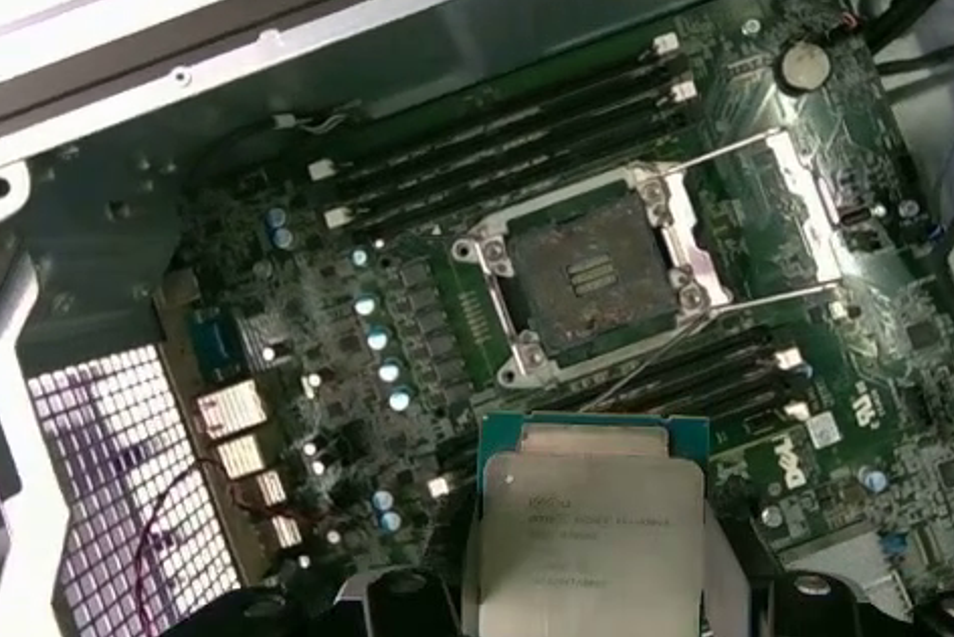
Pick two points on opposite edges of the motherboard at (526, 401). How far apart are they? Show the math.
Real size ~ 29.8 cm
Opposite edges: (232, 489), (930, 283)
Size in the image = sqrt((930 - 232)**2 + (489 - 283)**2) = 728 px
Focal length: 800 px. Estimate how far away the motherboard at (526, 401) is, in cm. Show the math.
Depth = focal length * real size / size in the image = 800 * 29.8 / 728 = 32.7 cm
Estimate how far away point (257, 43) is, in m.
0.187
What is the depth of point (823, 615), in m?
0.104
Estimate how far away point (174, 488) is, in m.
0.273
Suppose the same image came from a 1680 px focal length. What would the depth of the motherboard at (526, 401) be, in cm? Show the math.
Depth = focal length * real size / size in the image = 1680 * 29.8 / 728 = 68.8 cm
